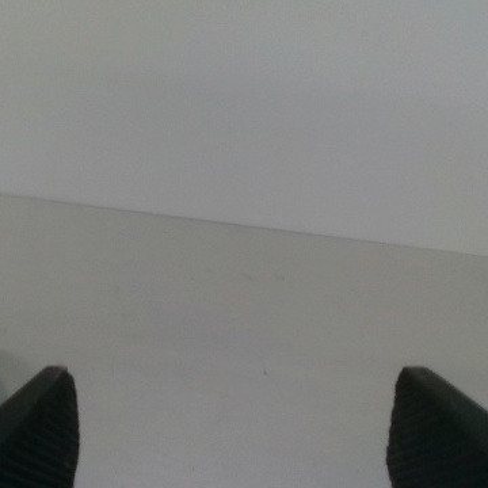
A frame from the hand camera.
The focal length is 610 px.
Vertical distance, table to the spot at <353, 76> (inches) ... 7
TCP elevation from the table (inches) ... 11
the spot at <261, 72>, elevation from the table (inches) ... 7
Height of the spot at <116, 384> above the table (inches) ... 0
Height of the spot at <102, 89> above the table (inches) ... 5
